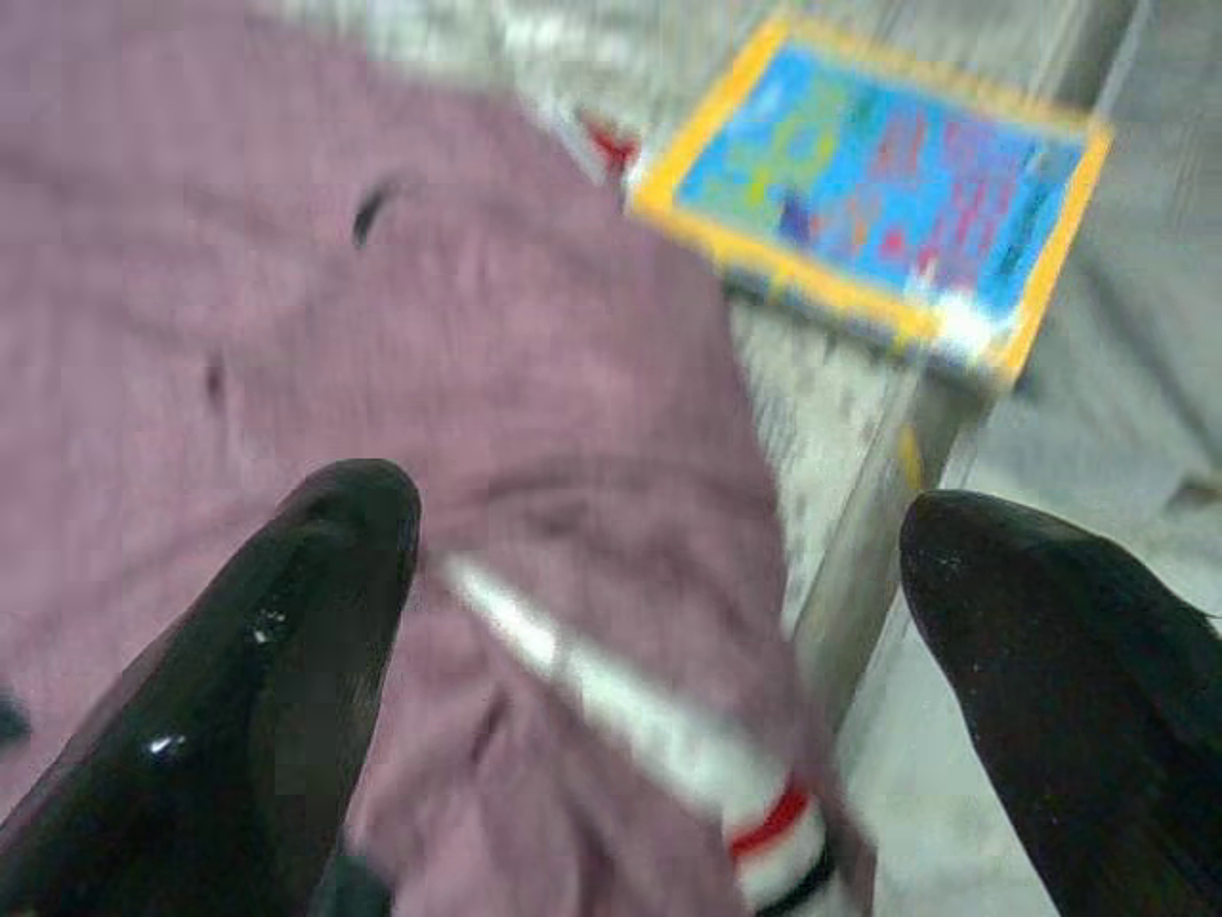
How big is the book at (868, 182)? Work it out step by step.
Actual size ≈ 16.8 cm
Edge pixels: (694, 114), (1062, 259)
Apparent size = √((1062 - 694)² + (259 - 114)²) = 396 px
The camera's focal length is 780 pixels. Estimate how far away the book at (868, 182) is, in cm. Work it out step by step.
Distance = focal length × actual size / apparent size = 780 × 16.8 / 396 = 33.1 cm
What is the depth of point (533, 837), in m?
0.218
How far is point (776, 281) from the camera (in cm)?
31.3
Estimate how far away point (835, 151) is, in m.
0.338
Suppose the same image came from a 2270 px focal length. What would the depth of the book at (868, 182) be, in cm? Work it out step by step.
Distance = focal length × actual size / apparent size = 2270 × 16.8 / 396 = 96.3 cm
